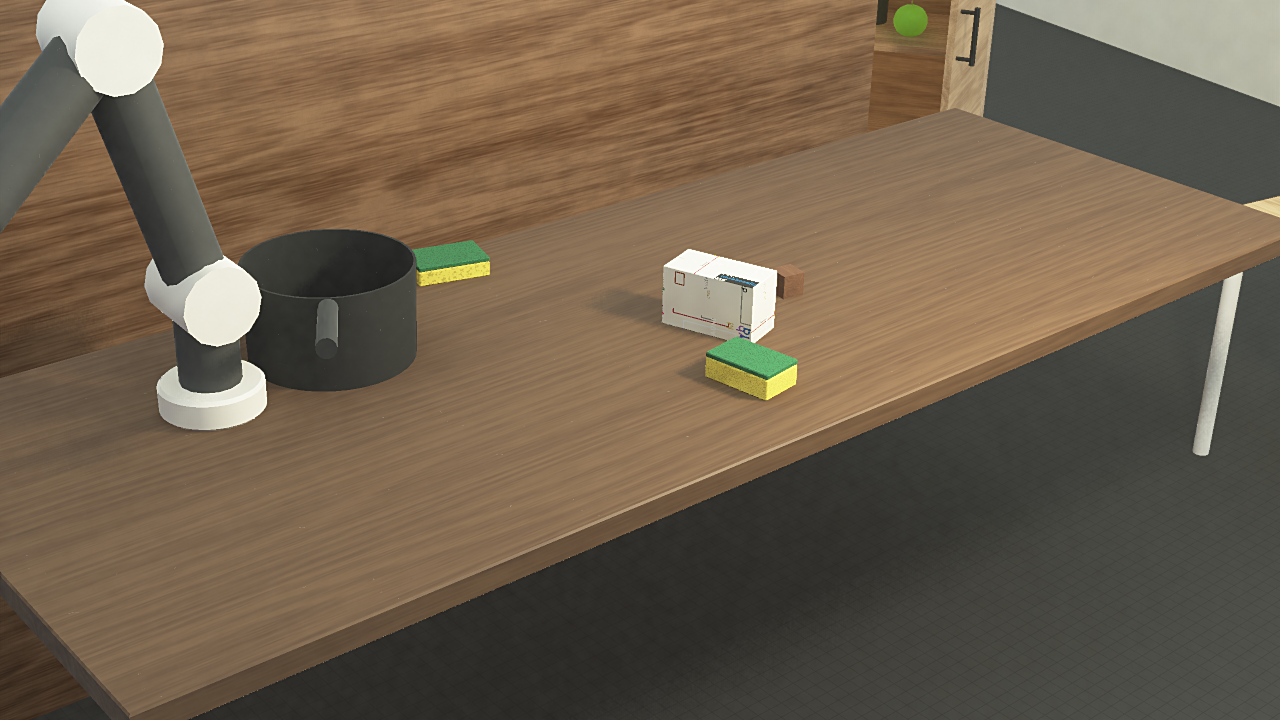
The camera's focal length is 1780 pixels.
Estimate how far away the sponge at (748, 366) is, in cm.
201.2
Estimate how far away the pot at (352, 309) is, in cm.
197.3
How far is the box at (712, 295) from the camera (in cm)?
212.4
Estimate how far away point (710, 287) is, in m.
2.10
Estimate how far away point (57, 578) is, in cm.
163.4
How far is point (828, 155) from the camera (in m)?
2.71
